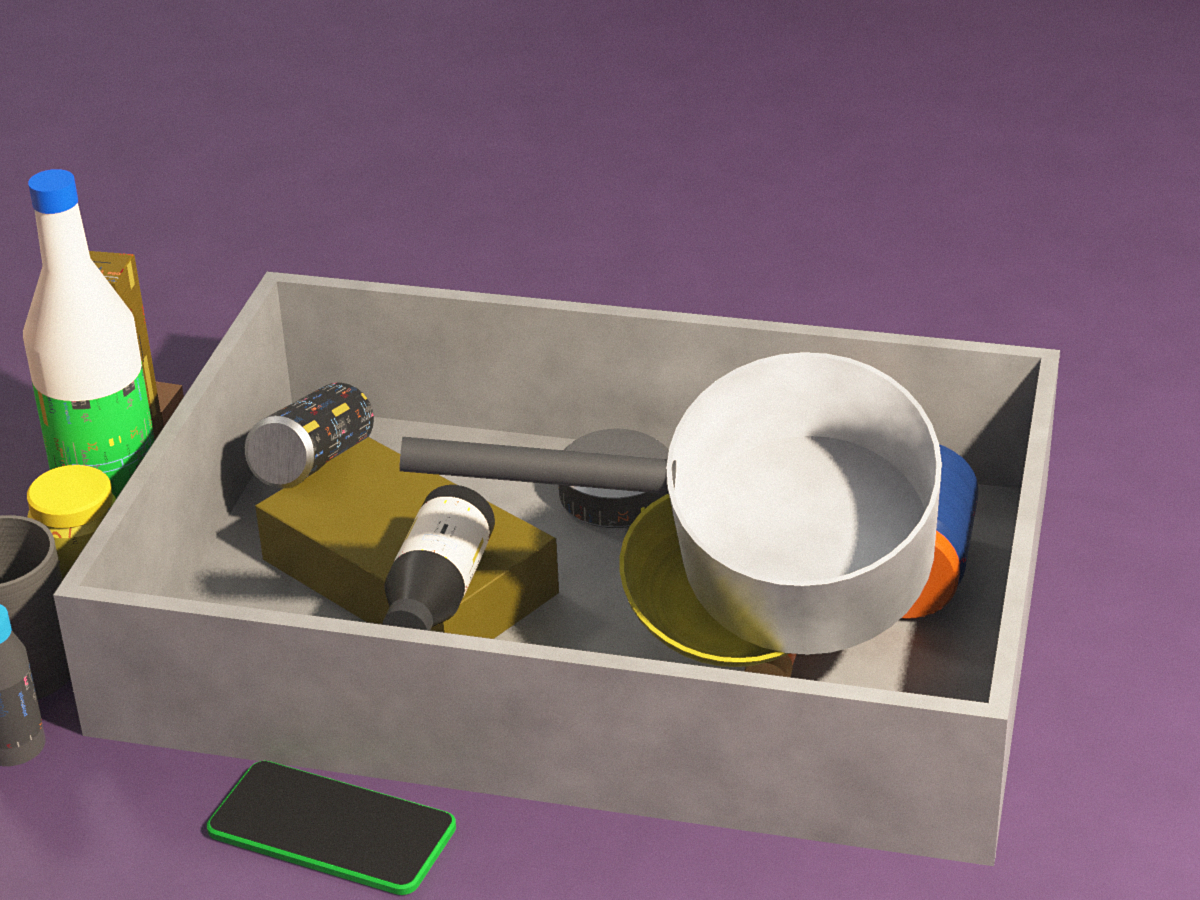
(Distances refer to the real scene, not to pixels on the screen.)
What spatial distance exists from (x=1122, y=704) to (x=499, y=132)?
93.4 centimetres

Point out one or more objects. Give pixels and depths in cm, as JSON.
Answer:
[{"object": "bottle", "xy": [82, 347], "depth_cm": 161.7}]

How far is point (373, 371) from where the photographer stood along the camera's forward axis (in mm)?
1846

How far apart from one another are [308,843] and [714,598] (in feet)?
0.97

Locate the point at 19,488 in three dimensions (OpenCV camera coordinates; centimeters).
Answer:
(-44.1, 2.9, 181.3)

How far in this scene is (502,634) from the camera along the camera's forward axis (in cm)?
165.1

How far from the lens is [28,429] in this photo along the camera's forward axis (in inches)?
73.90

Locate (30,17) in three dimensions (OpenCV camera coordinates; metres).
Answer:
(-0.595, -0.452, 2.495)

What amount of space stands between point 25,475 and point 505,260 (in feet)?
1.53

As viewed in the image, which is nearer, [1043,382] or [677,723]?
[677,723]

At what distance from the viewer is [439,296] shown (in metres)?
1.79

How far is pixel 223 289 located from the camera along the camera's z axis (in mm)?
2040

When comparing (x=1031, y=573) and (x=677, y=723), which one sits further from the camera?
(x=1031, y=573)

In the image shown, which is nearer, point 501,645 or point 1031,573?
point 501,645

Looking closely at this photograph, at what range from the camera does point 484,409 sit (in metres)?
1.84

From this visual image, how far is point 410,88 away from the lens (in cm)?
233.6

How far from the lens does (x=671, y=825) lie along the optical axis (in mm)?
1499

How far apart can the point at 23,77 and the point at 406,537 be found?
3.291ft
